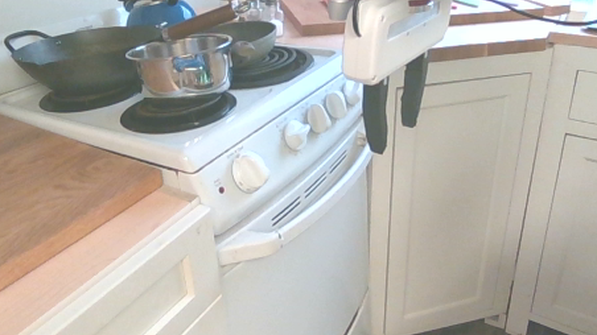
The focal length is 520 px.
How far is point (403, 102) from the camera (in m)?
0.639
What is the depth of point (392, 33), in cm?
50.8
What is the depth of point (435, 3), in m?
0.589
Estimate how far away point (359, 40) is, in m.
0.487
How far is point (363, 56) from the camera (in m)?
0.488
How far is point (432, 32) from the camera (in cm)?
59.4
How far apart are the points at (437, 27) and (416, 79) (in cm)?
6.6
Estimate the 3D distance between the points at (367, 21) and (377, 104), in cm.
10.5
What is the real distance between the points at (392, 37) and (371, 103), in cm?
7.8
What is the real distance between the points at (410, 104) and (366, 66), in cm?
16.8
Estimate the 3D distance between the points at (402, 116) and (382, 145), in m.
0.090
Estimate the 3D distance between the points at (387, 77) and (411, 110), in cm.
11.6
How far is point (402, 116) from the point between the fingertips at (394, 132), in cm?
4.1
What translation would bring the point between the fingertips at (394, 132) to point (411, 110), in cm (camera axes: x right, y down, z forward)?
2.6, -2.6, 2.2
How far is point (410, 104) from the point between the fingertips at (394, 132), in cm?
4.6
